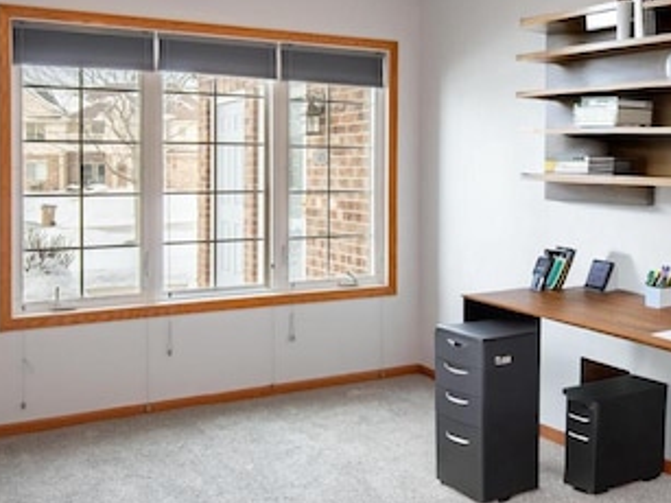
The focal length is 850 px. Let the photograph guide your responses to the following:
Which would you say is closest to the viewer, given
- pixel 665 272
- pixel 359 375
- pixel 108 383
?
pixel 665 272

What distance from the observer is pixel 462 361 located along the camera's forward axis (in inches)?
138

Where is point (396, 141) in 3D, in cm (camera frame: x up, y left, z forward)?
(69, -38, 534)

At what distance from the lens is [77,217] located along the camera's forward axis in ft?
14.5

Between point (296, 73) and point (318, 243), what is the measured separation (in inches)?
40.7

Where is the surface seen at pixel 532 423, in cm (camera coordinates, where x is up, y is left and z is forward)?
(-71, -81, 357)

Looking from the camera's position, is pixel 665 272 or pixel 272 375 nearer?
pixel 665 272

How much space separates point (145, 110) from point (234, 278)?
1102 mm

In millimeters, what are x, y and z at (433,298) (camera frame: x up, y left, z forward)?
(-292, -607, 5341)

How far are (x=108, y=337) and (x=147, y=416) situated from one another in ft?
1.55

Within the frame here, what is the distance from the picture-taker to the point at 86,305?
445 centimetres

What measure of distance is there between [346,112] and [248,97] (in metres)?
0.67

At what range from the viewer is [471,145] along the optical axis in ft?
16.2

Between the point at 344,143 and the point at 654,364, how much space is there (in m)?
2.27

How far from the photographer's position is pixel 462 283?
16.6 feet

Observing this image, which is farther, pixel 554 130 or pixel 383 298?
pixel 383 298

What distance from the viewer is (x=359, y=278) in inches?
211

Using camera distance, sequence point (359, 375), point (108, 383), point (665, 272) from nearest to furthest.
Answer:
point (665, 272), point (108, 383), point (359, 375)

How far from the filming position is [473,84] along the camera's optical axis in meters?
4.89

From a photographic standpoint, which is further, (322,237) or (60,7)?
(322,237)

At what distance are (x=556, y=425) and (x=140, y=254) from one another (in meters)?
2.35

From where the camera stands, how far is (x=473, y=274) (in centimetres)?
496

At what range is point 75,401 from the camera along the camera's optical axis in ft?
14.4
